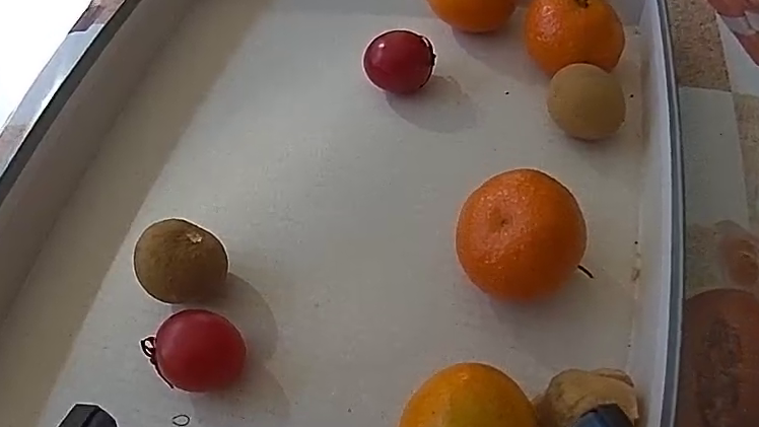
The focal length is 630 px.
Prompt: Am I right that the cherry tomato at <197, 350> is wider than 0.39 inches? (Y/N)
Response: Y

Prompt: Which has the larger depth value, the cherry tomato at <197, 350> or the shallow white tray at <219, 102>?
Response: the shallow white tray

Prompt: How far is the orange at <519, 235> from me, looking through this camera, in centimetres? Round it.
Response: 15 centimetres

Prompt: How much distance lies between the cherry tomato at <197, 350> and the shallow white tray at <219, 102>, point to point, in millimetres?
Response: 111 millimetres

